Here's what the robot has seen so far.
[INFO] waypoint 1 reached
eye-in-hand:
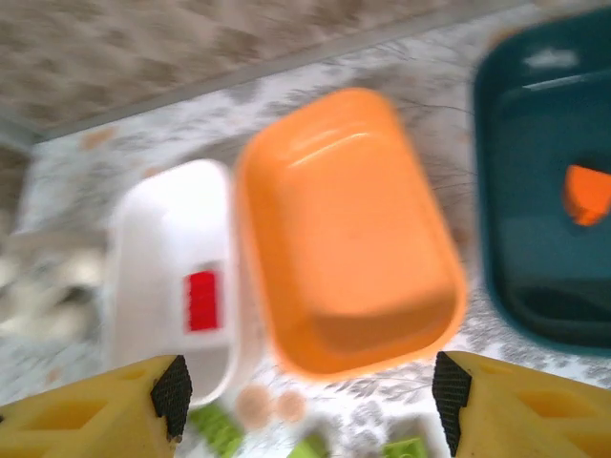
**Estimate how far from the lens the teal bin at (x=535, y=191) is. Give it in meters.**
0.311 metres.

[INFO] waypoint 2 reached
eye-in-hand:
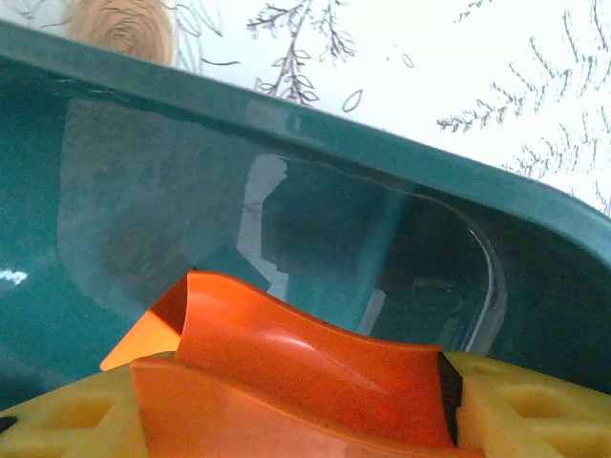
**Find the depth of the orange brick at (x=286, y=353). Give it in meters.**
0.071 metres.

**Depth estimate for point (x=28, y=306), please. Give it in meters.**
0.164 metres.

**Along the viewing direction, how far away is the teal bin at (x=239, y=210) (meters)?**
0.133 metres.

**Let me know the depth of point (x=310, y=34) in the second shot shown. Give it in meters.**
0.116 metres.

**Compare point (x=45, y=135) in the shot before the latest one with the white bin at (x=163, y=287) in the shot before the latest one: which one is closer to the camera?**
The white bin at (x=163, y=287) in the shot before the latest one.

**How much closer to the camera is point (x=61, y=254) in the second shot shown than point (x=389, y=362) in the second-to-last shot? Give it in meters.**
0.113 metres.

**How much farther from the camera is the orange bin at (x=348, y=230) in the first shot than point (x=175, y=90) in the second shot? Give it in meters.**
0.313 metres.

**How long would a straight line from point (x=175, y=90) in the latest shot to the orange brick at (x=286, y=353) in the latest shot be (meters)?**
0.051 metres.

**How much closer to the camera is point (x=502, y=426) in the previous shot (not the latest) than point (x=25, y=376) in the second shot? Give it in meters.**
0.106 metres.

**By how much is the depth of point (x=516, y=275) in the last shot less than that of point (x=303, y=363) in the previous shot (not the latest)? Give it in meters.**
0.195 metres.

